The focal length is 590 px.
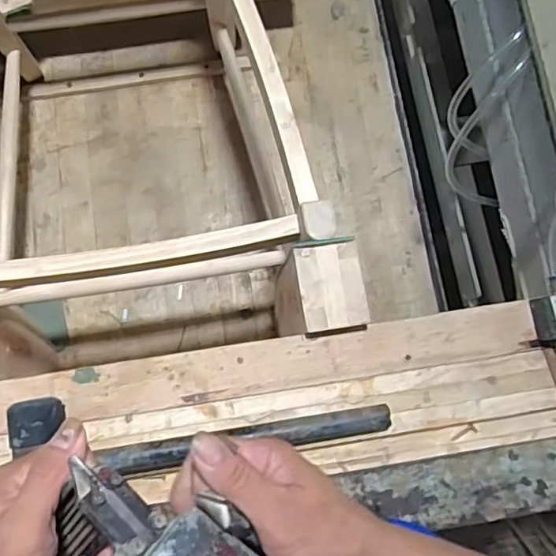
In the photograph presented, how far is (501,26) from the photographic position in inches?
28.32

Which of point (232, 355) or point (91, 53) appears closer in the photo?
point (232, 355)

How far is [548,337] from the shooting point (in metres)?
0.568

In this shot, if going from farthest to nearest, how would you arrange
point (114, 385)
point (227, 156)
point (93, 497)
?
point (227, 156) → point (114, 385) → point (93, 497)

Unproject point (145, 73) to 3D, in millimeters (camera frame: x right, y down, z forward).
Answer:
(-243, -377, 1042)

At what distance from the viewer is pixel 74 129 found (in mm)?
1027

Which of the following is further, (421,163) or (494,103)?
(421,163)

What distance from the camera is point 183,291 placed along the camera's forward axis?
1.000 meters

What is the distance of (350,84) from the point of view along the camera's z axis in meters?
1.055

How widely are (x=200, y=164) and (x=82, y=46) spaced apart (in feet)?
1.017

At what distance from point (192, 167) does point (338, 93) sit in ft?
0.980

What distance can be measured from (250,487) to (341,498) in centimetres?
5.6

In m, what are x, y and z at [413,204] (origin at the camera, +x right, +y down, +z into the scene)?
(0.239, -0.132, 1.049)

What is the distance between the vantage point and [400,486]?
1.829ft

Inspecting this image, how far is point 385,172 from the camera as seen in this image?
41.28 inches

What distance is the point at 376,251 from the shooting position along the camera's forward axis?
3.392 ft

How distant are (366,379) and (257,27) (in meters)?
0.392

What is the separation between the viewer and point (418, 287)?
40.48 inches

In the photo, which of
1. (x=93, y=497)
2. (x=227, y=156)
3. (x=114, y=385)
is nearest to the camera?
(x=93, y=497)

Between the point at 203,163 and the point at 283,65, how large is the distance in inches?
9.32

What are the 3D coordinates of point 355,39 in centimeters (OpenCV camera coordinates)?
(14.4, -44.4, 107.1)

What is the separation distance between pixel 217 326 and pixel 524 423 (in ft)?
1.775
